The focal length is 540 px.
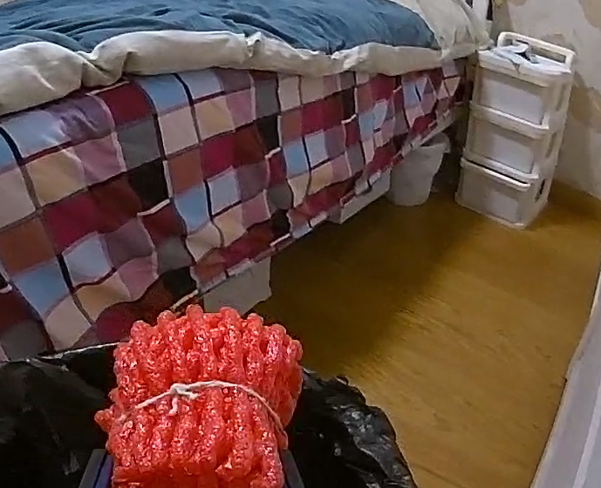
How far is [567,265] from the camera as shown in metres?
1.521

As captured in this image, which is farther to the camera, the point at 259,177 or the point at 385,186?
the point at 385,186

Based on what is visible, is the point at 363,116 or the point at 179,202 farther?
the point at 363,116

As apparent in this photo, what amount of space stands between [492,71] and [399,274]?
710 millimetres

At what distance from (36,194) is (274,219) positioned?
0.485m

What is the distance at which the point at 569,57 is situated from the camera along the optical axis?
5.091ft

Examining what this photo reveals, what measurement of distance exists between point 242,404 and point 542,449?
1032 millimetres

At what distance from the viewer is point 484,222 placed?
1687mm

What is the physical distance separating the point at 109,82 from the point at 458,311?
0.983 metres

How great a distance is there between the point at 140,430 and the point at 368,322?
1.149 m

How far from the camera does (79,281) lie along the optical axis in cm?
61.3

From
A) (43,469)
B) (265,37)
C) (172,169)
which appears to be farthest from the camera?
(265,37)

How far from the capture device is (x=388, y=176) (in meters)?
1.654

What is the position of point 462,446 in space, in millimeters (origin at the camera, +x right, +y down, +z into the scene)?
(322, 367, 942)

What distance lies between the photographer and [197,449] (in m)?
0.098

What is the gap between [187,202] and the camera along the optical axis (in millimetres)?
753

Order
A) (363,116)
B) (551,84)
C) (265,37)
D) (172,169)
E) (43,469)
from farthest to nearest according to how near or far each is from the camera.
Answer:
(551,84) > (363,116) > (265,37) > (172,169) > (43,469)

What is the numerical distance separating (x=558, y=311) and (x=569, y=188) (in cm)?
71.6

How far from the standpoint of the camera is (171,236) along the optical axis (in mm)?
739

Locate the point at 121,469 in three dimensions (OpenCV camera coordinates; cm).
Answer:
(-3.5, 4.5, 9.7)

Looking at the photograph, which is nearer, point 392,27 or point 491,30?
point 392,27

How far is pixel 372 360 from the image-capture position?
44.33 inches

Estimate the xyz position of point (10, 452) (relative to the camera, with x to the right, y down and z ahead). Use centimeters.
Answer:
(-16.1, 11.5, 25.2)
